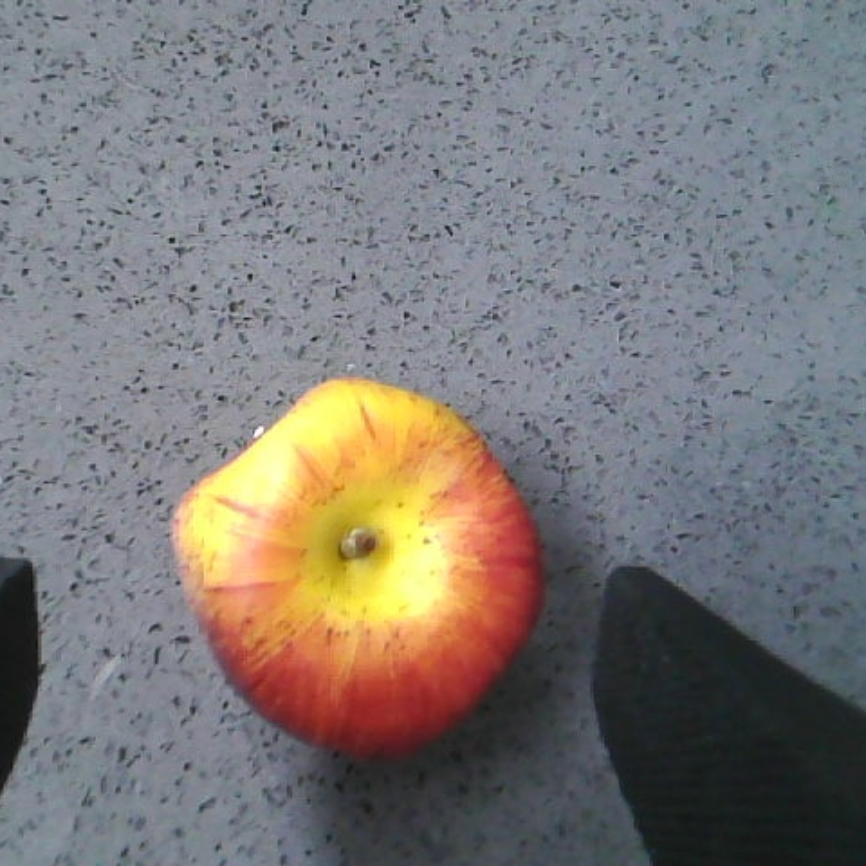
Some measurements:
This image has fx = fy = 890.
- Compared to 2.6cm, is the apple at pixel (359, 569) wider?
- Yes
